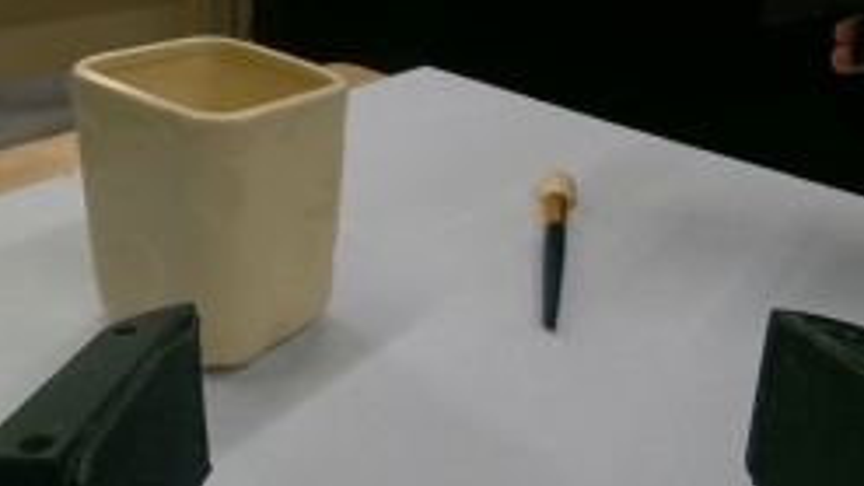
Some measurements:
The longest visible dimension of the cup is 6 inches.
